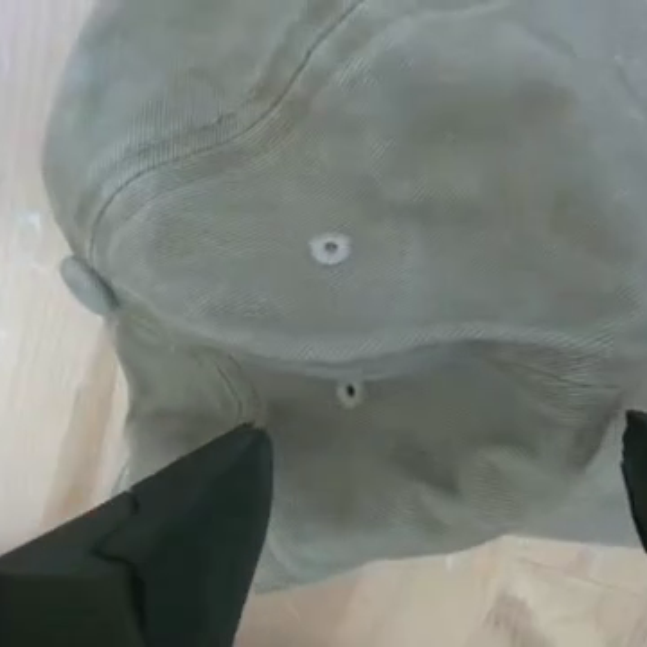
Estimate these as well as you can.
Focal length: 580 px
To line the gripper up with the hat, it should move 0.2 inches to the right and 1.4 inches up.
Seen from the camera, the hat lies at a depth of 4.4 inches.
